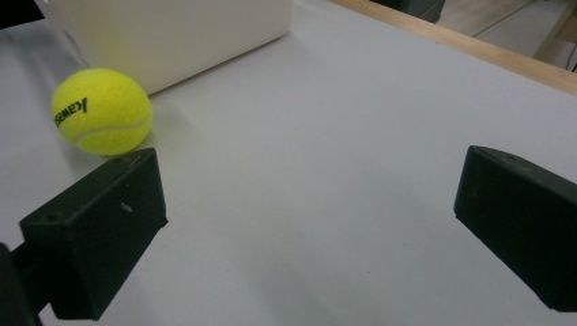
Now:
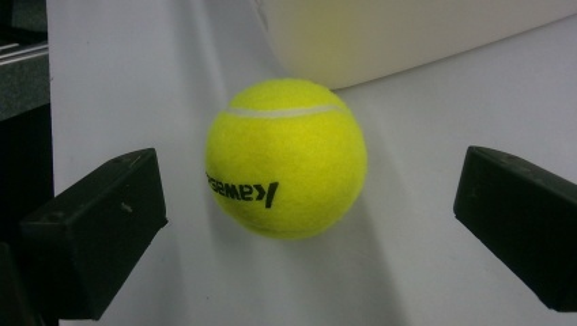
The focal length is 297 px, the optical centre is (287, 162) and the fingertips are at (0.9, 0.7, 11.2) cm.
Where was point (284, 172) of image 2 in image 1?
[89, 92]
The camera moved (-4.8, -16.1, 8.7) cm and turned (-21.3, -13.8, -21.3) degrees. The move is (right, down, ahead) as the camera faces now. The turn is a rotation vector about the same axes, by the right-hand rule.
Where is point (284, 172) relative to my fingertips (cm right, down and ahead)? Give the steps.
Match in image 1: (89, 92)
Lens distortion: small
Without the rotation = (89, 92) rotated by (21.3, 13.8, 21.3) degrees = (211, -89)
Parallax in y = -89 - 172 = -261 px
Pixels from centre = -89 - 162 = -251 px
Depth = (focal length × move down - pixels from centre × move ahead) / parallax = (297 × (-16.1) - (-251) × 8.7) / (-261) = (-4781.7 - (-2183.7)) / (-261) = -2598 / (-261) = 10.0 cm
Right of the camera = (x - centre x) × depth / focal length = (284 - 287) × 10.0 / 297 = -0.1 cm
Down from the camera = (y - centre y) × depth / focal length = (172 - 162) × 10.0 / 297 = 0.3 cm
Offset = (right, down, depth) - fingertips = (-0.1, 0.3, 10.0) - (0.9, 0.7, 11.2) = (-1.0, -0.4, -1.2) cm
Between the fingers? yes
